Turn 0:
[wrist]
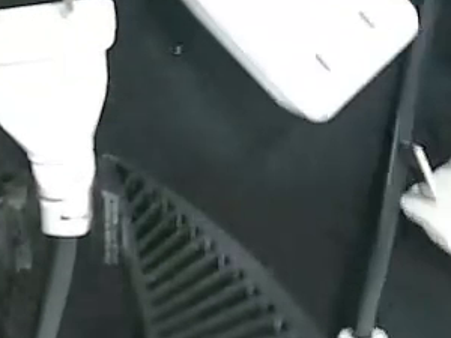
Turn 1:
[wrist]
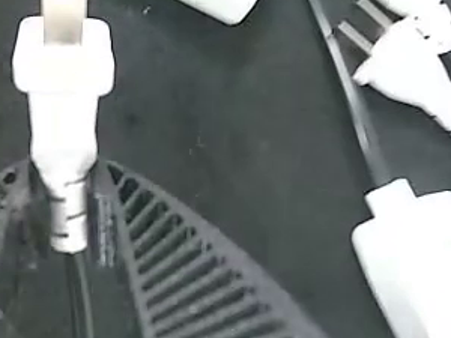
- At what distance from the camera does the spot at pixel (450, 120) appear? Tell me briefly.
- The spot at pixel (450, 120) sits 22 centimetres from the camera.
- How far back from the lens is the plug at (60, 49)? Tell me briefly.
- The plug at (60, 49) is at a depth of 11 centimetres.
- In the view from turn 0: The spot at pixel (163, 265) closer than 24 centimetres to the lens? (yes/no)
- yes
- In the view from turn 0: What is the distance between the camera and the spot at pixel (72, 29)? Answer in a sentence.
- From where the picture was taken, the spot at pixel (72, 29) is about 10 centimetres away.
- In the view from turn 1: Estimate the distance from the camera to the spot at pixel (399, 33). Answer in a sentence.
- The spot at pixel (399, 33) lies at roughly 22 centimetres from the camera.
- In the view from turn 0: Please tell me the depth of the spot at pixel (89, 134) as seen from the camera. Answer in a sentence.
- The camera depth at the spot at pixel (89, 134) is 11 centimetres.
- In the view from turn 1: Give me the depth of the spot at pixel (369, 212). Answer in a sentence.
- The distance between the lens and the spot at pixel (369, 212) is 21 centimetres.
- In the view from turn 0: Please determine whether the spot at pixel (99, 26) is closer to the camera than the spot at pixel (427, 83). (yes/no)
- yes
